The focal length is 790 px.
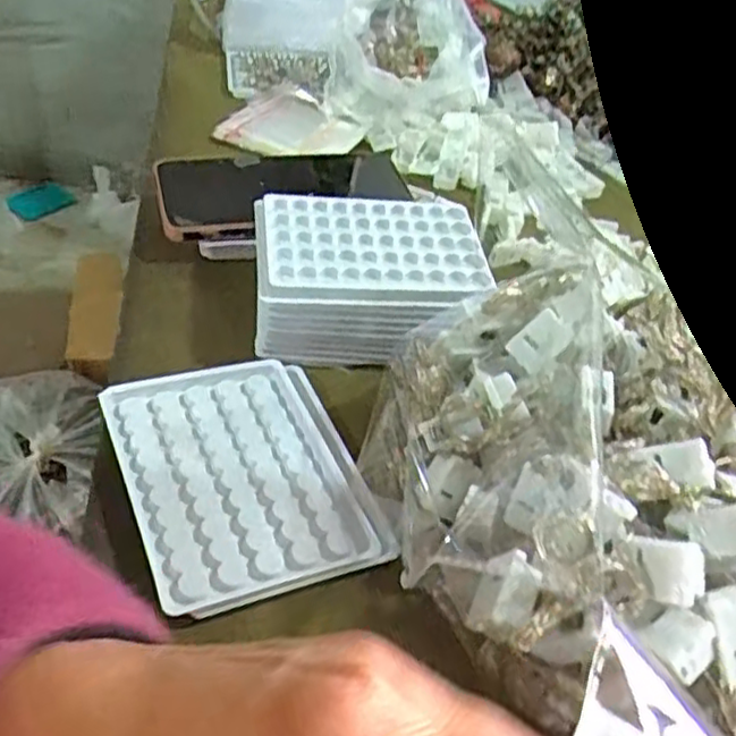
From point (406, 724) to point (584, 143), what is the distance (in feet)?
1.984

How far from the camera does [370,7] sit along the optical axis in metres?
0.659

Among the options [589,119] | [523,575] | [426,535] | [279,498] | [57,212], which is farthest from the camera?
[57,212]

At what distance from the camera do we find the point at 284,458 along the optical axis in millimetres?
382

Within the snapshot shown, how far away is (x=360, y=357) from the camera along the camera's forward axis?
0.451 meters

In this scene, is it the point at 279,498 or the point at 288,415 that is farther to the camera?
the point at 288,415

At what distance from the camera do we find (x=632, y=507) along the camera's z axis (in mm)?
268

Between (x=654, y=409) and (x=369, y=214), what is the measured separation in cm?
20.9

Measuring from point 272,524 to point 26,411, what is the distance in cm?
86.2

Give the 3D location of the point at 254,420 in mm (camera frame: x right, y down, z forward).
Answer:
(-58, 26, 400)

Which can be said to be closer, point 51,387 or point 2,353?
point 51,387

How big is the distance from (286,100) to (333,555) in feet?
1.451

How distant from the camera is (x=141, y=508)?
351 millimetres

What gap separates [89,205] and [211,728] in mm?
1935

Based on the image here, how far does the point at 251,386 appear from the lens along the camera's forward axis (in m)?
0.416

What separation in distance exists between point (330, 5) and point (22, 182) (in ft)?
5.171

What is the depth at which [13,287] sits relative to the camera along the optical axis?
174.9 cm

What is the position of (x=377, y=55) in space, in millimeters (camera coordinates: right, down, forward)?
(8, -268, 678)

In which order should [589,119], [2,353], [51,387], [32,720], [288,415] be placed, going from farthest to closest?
[2,353] > [51,387] > [589,119] > [288,415] > [32,720]

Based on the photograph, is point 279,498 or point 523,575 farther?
point 279,498

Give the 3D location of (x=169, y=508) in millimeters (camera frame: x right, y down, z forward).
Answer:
(-89, 63, 352)

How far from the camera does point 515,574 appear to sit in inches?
10.48

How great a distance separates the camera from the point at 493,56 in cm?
69.8
